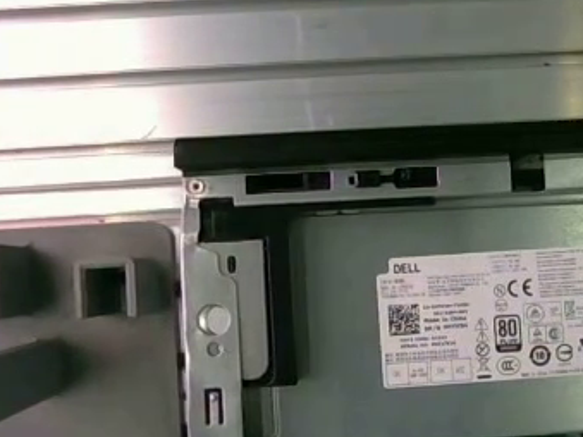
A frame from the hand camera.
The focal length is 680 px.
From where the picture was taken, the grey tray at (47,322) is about 0.379 metres away.
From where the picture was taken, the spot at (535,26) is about 0.384 metres away.
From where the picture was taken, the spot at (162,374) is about 0.376 metres away.
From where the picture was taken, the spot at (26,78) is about 0.395 metres away.
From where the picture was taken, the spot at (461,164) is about 0.213 metres away.
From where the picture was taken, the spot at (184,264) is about 0.212 metres away.
